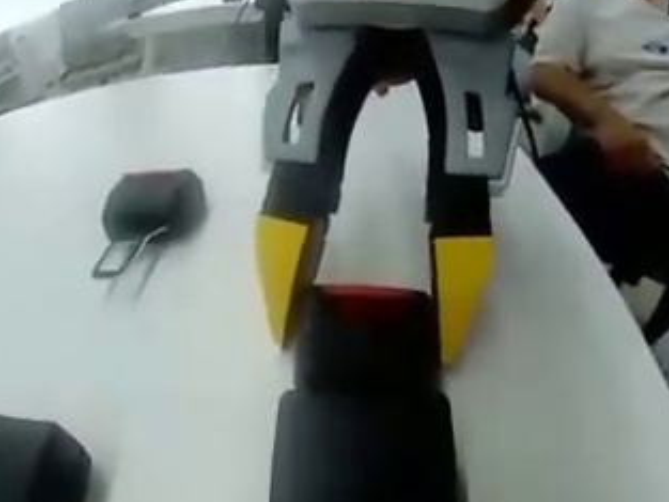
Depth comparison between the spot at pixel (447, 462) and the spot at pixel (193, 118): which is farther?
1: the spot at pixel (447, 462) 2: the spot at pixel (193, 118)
2
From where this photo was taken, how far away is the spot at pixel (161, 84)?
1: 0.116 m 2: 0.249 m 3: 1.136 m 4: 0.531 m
4
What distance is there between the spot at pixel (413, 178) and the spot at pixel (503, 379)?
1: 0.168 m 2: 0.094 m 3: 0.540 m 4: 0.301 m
1
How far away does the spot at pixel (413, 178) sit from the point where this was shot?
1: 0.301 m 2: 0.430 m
1
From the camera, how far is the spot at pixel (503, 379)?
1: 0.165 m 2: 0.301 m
1
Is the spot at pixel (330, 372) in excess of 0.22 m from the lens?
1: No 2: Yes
1
